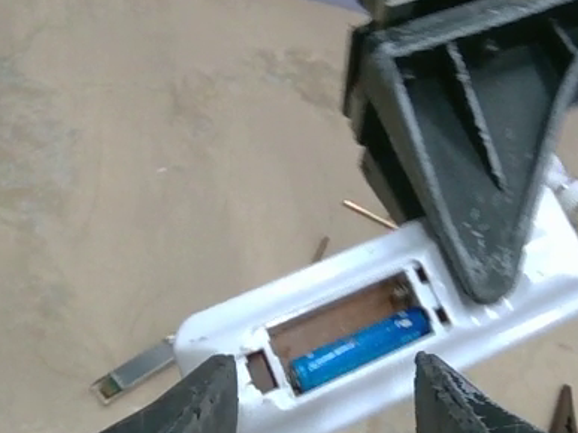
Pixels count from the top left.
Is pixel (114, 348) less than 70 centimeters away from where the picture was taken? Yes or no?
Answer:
Yes.
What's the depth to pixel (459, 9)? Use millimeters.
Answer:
202
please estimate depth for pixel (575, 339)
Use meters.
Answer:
0.534
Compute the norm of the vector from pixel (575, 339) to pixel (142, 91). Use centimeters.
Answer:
41.5
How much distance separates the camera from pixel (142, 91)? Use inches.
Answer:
20.9
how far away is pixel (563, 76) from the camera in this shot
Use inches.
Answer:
8.2
